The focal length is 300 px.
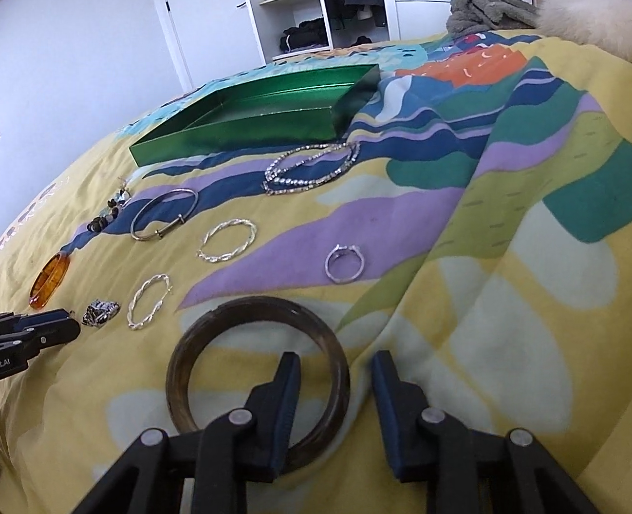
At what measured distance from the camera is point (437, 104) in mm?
234

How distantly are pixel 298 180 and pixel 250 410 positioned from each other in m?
0.171

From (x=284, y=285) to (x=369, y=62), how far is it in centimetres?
58.0

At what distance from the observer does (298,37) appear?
1416 mm

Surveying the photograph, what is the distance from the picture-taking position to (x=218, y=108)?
0.482 meters

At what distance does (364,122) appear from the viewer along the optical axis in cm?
24.7

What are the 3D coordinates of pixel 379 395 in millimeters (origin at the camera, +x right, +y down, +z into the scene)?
(19, 43, 84)

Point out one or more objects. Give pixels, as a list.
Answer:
- dark brown bangle (179,362)

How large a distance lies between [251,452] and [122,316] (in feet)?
0.472

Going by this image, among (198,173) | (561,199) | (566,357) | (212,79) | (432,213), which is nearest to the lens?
(566,357)

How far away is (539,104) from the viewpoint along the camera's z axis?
14.8 centimetres

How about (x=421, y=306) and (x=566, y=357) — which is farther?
(x=421, y=306)

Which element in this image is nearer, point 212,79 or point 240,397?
point 240,397

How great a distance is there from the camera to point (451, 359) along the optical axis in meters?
0.088

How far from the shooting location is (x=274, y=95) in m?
0.445

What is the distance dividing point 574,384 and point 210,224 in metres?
0.219

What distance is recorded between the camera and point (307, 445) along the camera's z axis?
0.083 meters

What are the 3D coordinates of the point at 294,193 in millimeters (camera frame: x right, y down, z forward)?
(-15, -43, 201)
